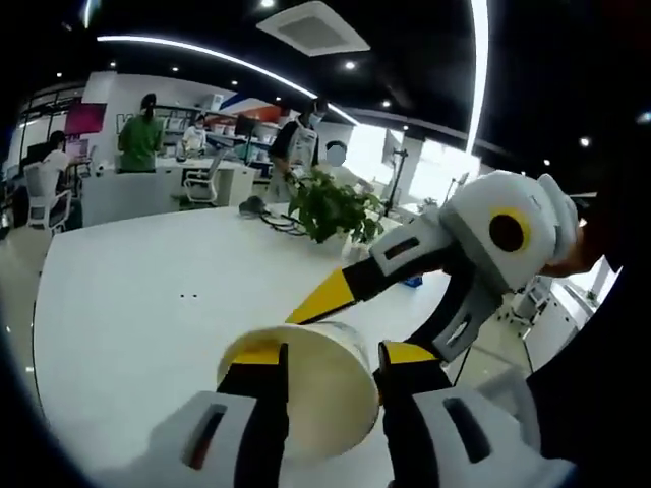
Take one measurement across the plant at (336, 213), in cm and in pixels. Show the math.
Real size ≈ 21.9 cm
Endpoints: (325, 239), (349, 187)
Size in pixels = sqrt((349 - 325)^2 + (239 - 187)^2) = 57 px
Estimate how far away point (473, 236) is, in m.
0.112
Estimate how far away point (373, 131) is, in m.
5.378
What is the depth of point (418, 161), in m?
5.142
